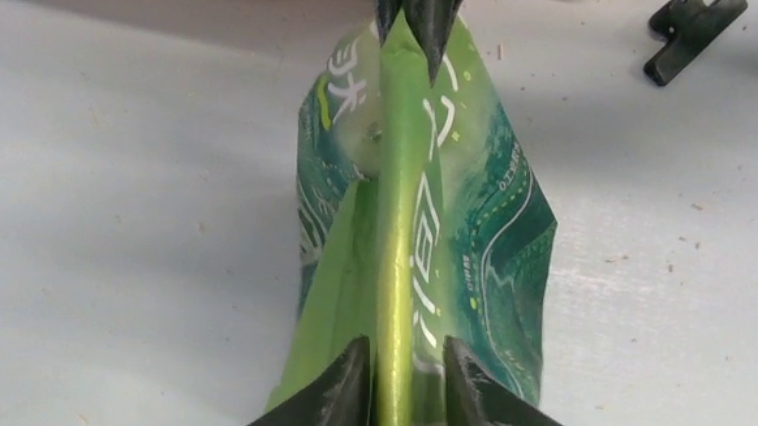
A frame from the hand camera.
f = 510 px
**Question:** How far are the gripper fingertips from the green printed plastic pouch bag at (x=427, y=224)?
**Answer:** Approx. 3.5 cm

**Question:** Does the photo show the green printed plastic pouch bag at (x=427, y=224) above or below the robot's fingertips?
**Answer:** Above

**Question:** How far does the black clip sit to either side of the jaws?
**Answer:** Right by 20.6 cm

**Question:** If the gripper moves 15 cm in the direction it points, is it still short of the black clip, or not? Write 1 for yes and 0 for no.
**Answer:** 1

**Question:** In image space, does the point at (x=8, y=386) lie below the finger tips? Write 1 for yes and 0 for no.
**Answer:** 1

